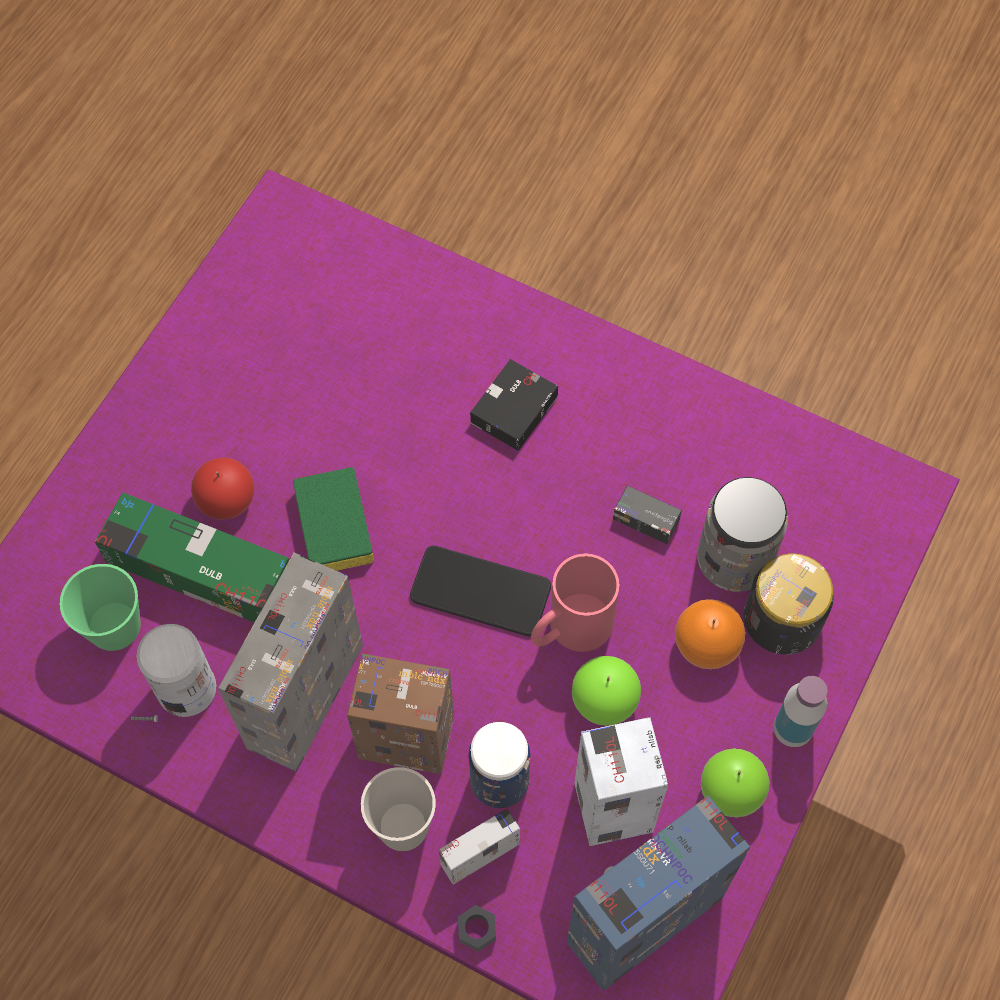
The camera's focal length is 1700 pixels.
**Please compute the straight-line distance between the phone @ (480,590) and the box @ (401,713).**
25 centimetres

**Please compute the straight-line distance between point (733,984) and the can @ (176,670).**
102 centimetres

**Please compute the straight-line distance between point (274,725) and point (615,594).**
39 centimetres

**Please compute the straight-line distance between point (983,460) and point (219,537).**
136 centimetres

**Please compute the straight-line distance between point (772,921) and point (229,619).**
96 centimetres

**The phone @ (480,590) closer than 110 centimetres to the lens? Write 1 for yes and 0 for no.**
0

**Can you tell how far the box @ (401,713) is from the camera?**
172 centimetres

